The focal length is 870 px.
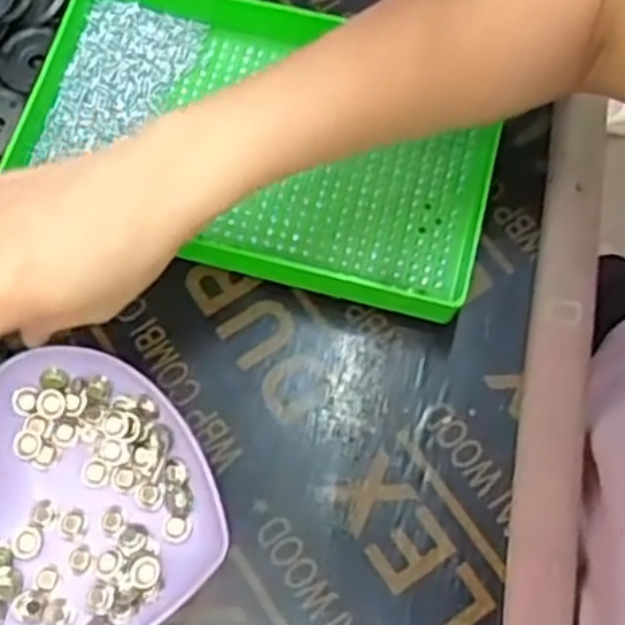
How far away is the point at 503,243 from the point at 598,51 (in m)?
0.116

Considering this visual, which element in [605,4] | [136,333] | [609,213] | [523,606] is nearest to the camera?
[605,4]

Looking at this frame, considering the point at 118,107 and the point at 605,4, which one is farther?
the point at 118,107

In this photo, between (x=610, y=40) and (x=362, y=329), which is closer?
(x=610, y=40)

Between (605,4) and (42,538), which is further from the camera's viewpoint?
(42,538)

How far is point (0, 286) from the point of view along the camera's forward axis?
353mm

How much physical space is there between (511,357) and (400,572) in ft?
0.397

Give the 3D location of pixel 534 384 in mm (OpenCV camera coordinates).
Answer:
(110, 36, 439)

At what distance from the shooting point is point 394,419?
1.444 feet

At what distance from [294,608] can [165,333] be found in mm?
150

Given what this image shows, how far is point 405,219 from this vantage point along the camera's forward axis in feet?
1.515

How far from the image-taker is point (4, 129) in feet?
1.598

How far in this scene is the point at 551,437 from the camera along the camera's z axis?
43.3 cm

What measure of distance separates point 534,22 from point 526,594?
258 millimetres

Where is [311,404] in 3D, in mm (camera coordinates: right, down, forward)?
(0, 46, 442)

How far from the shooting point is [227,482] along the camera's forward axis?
43.0cm

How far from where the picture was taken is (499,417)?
17.26 inches

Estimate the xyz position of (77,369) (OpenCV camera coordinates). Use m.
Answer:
(-0.116, 0.028, 0.430)

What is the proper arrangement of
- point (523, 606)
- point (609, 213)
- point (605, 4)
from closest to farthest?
point (605, 4) → point (523, 606) → point (609, 213)

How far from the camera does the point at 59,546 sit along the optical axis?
41.5 centimetres

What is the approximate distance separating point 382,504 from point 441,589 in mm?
46

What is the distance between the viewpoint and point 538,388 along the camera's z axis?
17.28 inches
